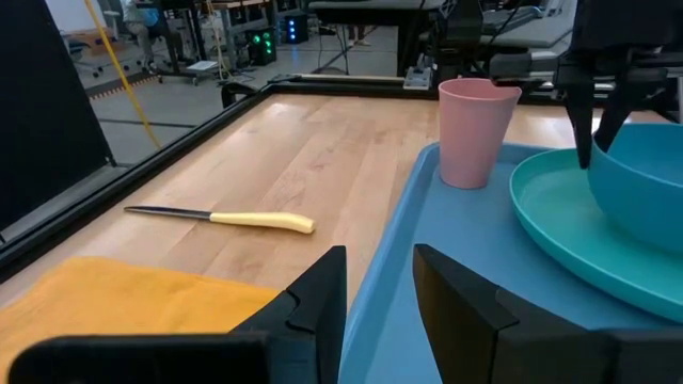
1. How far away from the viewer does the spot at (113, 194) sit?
393 mm.
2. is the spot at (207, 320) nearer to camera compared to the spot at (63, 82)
Yes.
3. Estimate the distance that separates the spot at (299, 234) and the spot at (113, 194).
231 mm.
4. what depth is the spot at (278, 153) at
496 mm.
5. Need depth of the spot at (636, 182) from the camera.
248 mm.
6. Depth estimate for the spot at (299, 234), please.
337 mm.
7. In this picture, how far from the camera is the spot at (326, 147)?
505 mm.
